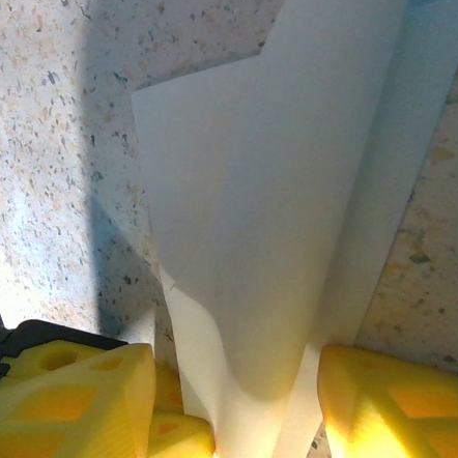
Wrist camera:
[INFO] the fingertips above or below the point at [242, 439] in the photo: above
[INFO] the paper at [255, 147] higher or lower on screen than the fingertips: higher
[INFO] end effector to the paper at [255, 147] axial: 1.5 cm
